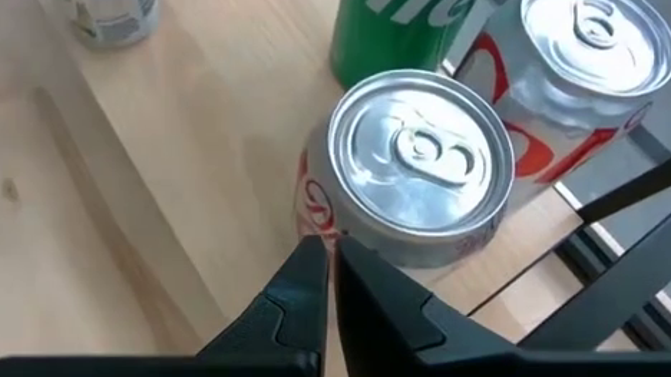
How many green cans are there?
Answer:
Just one
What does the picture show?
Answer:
A black gripper reaches toward a silver and red drink can on a light wooden surface, with other cans nearby.
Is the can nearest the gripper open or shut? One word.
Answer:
Shut
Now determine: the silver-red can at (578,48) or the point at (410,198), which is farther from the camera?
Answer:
The silver-red can at (578,48)
